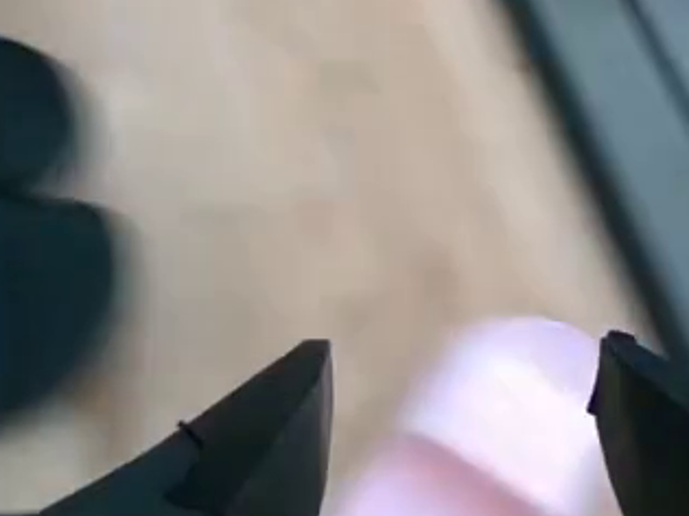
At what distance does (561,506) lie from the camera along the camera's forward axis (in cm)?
30.0

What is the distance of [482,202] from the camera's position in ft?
1.46

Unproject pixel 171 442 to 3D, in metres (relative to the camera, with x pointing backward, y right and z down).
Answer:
(-0.072, -0.017, 0.019)

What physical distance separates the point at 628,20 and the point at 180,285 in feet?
6.14

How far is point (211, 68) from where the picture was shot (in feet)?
1.46

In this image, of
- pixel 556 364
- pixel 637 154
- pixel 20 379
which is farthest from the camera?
pixel 637 154

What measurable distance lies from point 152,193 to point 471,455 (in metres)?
0.22

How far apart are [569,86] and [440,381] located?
259mm

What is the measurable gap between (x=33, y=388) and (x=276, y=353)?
11.9cm

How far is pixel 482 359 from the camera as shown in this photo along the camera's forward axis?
0.35 metres

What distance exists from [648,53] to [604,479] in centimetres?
175.7

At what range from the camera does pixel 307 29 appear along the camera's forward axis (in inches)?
18.78

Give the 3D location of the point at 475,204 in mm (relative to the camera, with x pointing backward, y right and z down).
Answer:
(-443, 84, -34)

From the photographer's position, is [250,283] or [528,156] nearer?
[250,283]

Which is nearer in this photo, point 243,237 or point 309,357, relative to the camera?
point 309,357

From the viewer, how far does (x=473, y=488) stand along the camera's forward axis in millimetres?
318

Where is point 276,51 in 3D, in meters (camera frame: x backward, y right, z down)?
(-0.463, -0.044, -0.135)

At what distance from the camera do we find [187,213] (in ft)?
1.30

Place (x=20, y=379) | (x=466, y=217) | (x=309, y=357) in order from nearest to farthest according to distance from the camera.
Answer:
1. (x=309, y=357)
2. (x=20, y=379)
3. (x=466, y=217)

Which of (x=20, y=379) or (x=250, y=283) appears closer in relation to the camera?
(x=20, y=379)

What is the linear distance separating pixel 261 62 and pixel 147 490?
421mm

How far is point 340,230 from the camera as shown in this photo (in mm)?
413

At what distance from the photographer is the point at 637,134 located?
1699 mm
